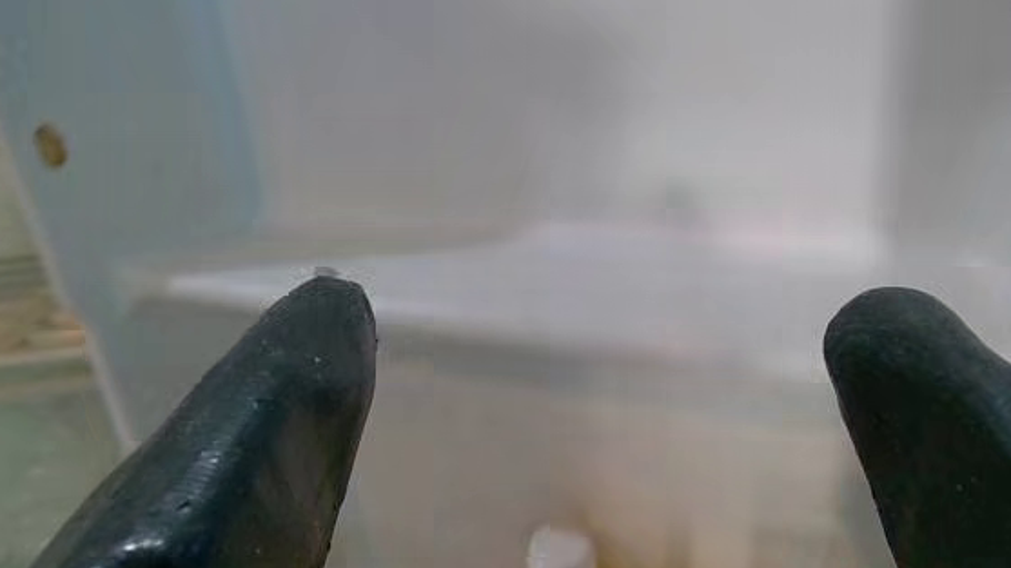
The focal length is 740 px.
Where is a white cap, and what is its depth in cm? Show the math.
Pixel: (559, 559)
Edges: (527, 566), (596, 566)
Size in the image = 596 − 527 = 69 px
Actual size ≈ 3.0 cm
Distance from the camera = focal length × actual size ÷ size in the image = 740 × 3.0 ÷ 69 = 32.2 cm
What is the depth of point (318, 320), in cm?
8.4
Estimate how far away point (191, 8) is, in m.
0.289
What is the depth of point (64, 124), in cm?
27.0
